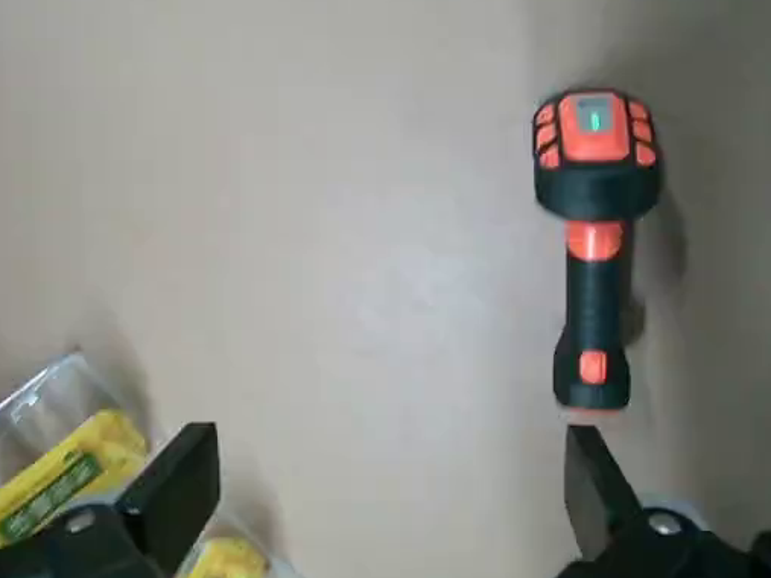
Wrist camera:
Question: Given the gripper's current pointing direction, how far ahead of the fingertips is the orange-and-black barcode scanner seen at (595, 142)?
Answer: approx. 17.8 centimetres

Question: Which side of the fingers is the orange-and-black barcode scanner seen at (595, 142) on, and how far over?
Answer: right 9.7 centimetres

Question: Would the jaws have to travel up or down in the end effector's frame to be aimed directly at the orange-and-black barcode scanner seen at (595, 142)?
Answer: up

